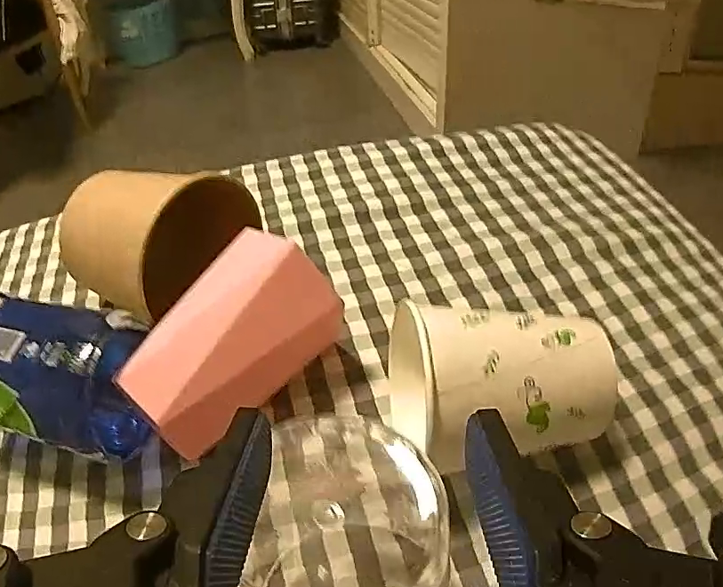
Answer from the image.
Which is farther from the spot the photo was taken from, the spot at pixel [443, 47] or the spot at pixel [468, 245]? The spot at pixel [443, 47].
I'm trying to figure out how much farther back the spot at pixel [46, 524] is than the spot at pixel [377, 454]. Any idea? 6.1 centimetres.
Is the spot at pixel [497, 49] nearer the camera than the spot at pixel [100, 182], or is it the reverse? The spot at pixel [100, 182].
